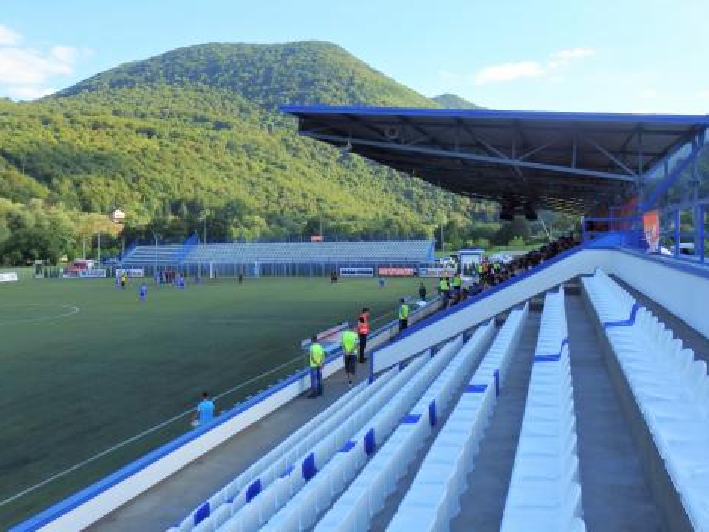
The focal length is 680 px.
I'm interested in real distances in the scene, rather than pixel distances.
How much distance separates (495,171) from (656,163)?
6633 mm

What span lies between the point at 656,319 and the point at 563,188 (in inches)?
810

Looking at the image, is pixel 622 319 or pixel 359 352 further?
pixel 359 352

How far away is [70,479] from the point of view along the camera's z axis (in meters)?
9.95

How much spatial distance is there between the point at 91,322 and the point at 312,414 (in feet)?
67.9

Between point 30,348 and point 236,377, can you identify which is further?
point 30,348

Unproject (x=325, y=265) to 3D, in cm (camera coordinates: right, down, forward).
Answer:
(-283, -7, 6669)

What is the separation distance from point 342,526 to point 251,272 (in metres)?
64.9

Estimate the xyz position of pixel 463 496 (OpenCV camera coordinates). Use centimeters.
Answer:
(91, 193, 573)

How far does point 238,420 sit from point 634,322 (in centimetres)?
581

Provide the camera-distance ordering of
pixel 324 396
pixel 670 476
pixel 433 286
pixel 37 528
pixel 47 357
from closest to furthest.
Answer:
1. pixel 670 476
2. pixel 37 528
3. pixel 324 396
4. pixel 47 357
5. pixel 433 286

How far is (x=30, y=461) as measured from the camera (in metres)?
10.8

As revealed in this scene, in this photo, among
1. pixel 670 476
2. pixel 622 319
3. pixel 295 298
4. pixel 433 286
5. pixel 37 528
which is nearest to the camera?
pixel 670 476

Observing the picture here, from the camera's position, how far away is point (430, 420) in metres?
7.97

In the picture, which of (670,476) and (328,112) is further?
(328,112)

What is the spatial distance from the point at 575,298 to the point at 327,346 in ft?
22.4

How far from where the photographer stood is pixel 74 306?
37448 millimetres

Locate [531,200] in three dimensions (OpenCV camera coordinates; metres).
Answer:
(9.24, -3.44, 36.09)

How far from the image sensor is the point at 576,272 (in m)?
17.7

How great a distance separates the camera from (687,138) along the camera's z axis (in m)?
16.2

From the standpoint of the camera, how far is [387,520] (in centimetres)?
570

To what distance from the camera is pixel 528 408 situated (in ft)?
21.0

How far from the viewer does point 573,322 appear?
14133 millimetres
